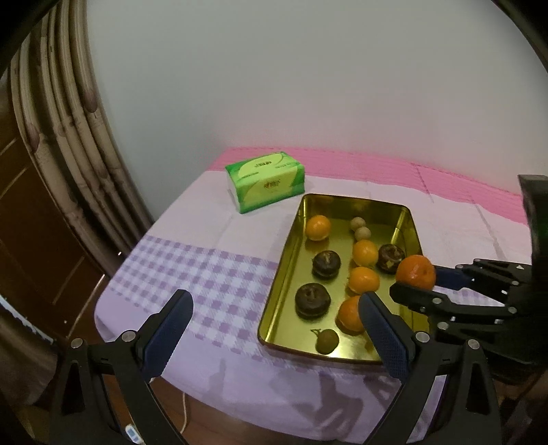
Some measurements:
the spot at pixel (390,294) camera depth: 15.1 centimetres
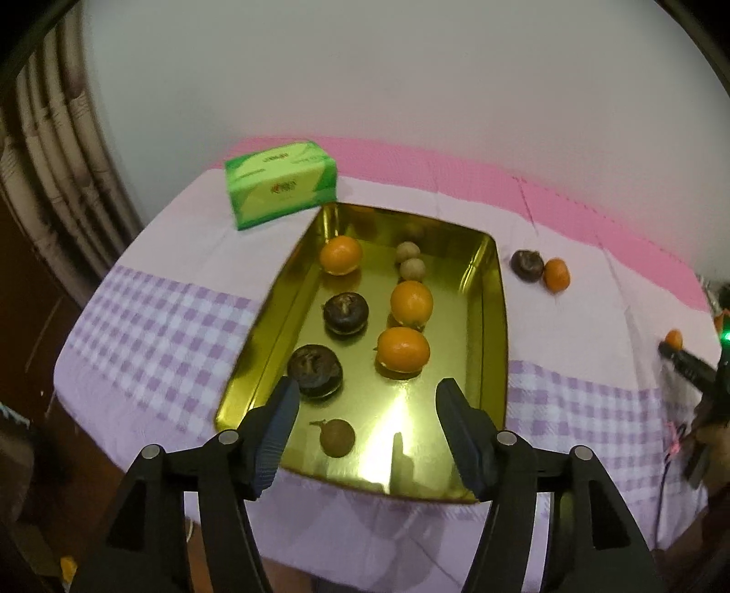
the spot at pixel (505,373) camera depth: 16.7 centimetres
